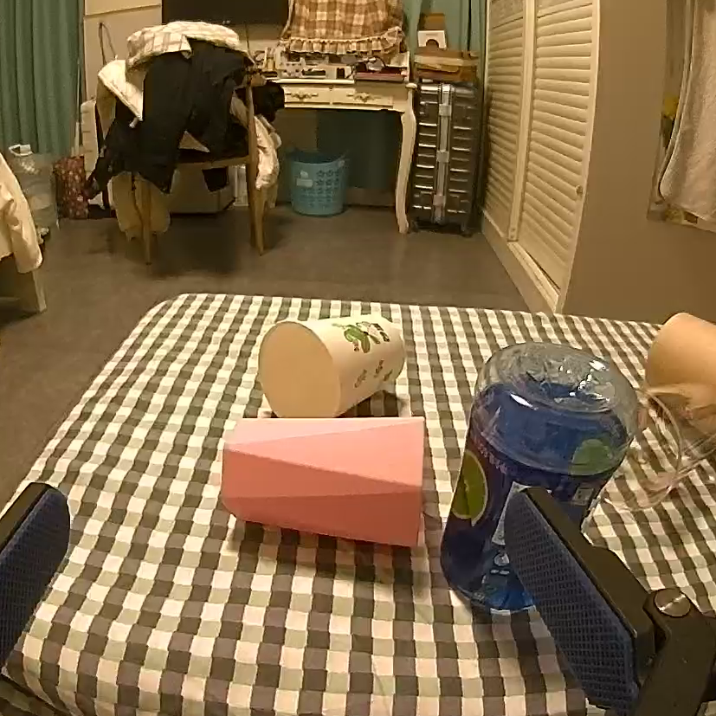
| the pink faceted cup width, estimated | 5.5 centimeters |
| the pink faceted cup located at x=327, y=478 / the checkered table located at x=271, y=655 distance | 8.4 centimeters |
| camera-to-wardrobe distance | 133.4 centimeters |
